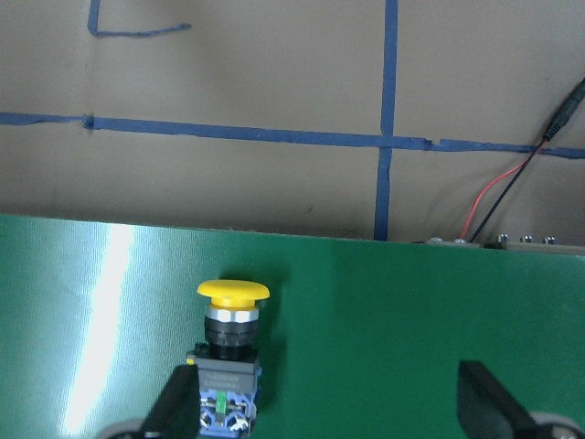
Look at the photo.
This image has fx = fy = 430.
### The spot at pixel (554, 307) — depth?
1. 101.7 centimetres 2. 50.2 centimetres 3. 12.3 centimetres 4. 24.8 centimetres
4

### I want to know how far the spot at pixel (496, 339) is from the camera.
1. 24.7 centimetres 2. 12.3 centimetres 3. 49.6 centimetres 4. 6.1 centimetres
1

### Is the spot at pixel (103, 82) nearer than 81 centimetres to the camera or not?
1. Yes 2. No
1

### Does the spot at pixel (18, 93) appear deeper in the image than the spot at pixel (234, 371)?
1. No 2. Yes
2

